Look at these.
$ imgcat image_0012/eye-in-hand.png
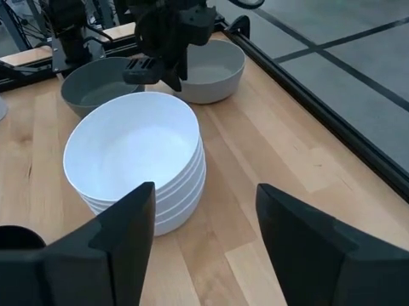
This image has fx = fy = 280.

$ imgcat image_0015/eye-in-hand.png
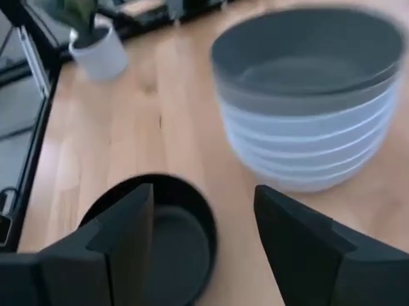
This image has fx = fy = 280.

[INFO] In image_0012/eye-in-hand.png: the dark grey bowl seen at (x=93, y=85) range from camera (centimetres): 55.9
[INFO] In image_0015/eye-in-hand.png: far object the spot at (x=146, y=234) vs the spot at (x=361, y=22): spot at (x=361, y=22)
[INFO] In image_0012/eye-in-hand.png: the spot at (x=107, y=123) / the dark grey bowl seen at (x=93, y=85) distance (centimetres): 25.1
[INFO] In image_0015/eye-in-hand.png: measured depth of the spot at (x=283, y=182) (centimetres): 29.6
